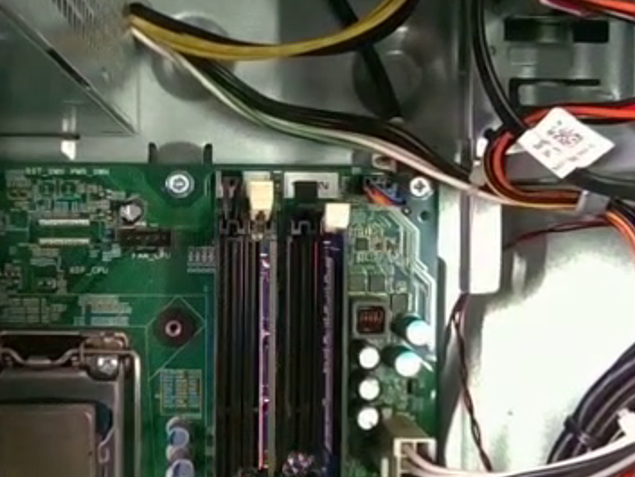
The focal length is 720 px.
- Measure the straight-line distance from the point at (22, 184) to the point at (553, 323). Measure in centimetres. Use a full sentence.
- The point at (553, 323) lies at a distance from the point at (22, 184) of about 17.6 centimetres.
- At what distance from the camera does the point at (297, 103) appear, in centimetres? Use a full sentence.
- From the viewpoint of this photo, the point at (297, 103) is 22.4 centimetres away.
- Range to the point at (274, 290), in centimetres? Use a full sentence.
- The camera sees the point at (274, 290) at a depth of 21.1 centimetres.
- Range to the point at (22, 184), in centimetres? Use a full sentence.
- The distance from the camera to the point at (22, 184) is 20.4 centimetres.
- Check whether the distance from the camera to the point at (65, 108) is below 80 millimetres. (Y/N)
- N
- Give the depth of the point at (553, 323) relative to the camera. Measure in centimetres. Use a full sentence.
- From the lens, the point at (553, 323) is about 24.8 centimetres away.
